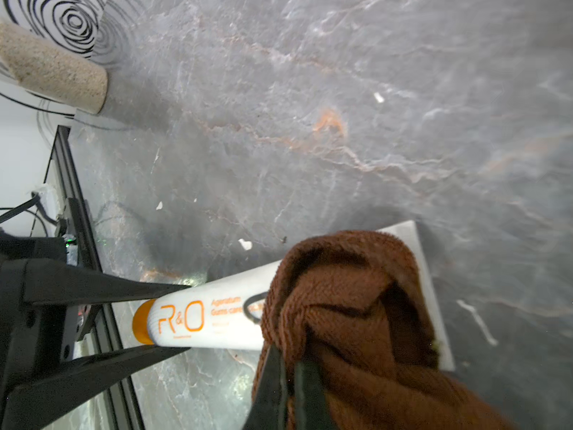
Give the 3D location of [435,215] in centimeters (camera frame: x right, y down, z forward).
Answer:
(5.8, 0.0, 9.3)

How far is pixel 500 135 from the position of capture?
8.3 cm

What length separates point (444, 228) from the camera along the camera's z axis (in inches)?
3.57

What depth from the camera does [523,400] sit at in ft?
0.25

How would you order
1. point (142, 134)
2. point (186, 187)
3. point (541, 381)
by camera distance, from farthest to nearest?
point (142, 134)
point (186, 187)
point (541, 381)

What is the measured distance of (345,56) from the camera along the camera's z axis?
12.1 cm

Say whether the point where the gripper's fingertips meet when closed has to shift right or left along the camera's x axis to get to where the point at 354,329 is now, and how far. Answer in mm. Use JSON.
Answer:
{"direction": "right", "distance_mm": 20}

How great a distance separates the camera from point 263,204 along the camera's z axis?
0.480ft

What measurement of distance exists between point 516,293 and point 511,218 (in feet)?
0.08

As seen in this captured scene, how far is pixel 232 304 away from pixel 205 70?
0.17 meters

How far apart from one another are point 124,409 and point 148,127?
0.26 m

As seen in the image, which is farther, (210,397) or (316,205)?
(210,397)

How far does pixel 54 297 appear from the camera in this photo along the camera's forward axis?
120 millimetres

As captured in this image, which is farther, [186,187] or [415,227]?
[186,187]

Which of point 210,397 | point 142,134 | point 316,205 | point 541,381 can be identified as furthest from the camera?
point 142,134

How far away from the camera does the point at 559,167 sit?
2.91 inches

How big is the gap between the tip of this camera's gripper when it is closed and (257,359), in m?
0.06

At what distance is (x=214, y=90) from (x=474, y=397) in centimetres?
21.6

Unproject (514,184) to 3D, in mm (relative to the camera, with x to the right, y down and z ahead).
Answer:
(77, -10, 80)

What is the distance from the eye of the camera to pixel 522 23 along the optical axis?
8.2 cm

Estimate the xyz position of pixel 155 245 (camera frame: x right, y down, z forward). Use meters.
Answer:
(-0.120, 0.026, 0.222)

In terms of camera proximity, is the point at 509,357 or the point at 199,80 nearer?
the point at 509,357

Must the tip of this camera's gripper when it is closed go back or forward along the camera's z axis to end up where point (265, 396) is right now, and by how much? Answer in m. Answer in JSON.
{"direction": "back", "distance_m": 0.026}

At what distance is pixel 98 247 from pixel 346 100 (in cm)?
34.4

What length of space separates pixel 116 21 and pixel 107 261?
1.030 feet

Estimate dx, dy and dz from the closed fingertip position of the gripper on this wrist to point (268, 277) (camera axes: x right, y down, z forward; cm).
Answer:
(-1.0, -2.4, 1.4)

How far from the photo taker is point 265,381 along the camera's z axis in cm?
7.7
